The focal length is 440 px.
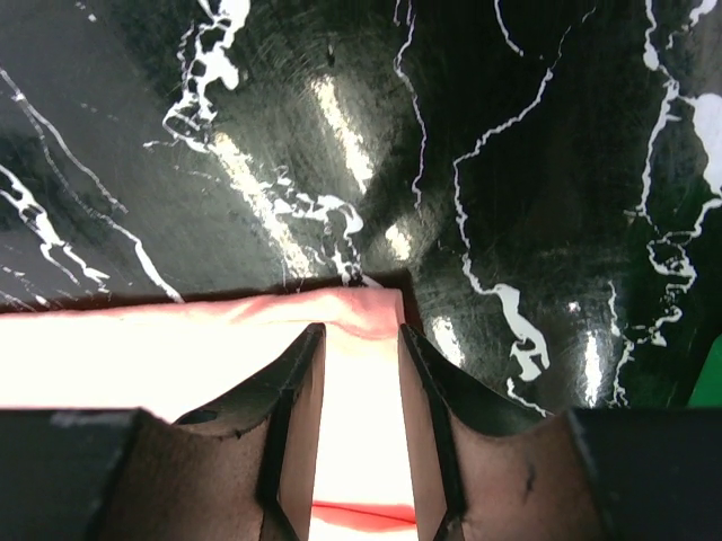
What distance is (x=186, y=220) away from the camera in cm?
16.5

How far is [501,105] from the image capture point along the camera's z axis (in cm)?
11.0

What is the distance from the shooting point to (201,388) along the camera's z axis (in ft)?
0.745

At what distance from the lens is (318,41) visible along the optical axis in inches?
4.35

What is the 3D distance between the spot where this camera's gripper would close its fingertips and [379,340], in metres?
0.018

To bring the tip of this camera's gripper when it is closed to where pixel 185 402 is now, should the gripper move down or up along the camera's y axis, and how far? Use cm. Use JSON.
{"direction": "down", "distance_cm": 5.1}

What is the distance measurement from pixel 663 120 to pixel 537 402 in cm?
12.2

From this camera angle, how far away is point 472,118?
4.47 inches

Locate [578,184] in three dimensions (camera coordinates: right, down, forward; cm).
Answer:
(5.7, -2.4, 11.8)

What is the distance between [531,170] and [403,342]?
0.061 meters

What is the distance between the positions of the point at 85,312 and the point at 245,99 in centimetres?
16.4

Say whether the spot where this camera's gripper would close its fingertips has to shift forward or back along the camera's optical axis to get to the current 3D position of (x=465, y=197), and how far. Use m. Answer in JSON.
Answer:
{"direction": "back", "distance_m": 0.020}

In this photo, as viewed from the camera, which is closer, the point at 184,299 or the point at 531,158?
the point at 531,158

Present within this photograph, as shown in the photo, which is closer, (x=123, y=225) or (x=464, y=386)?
(x=464, y=386)

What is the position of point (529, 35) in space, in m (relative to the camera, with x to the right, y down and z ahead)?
(0.037, -0.054, 0.098)

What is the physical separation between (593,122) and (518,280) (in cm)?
5.5

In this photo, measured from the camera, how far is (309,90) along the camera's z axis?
120 mm

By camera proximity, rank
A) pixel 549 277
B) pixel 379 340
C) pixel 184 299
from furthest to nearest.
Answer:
pixel 184 299, pixel 379 340, pixel 549 277

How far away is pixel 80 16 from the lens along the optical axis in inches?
4.81

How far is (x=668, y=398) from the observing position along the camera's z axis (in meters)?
0.163

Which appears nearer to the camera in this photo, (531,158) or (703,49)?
(703,49)

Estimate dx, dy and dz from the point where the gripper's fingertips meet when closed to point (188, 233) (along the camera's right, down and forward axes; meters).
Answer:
(-0.066, -0.035, 0.021)

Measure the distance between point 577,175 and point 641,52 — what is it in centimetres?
3.1

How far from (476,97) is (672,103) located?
0.044 metres

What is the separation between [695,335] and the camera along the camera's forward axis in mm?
141

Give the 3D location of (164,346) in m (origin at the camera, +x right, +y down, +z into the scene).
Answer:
(-0.096, 0.034, 0.210)

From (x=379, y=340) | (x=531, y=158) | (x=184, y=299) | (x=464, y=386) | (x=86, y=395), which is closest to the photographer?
(x=464, y=386)
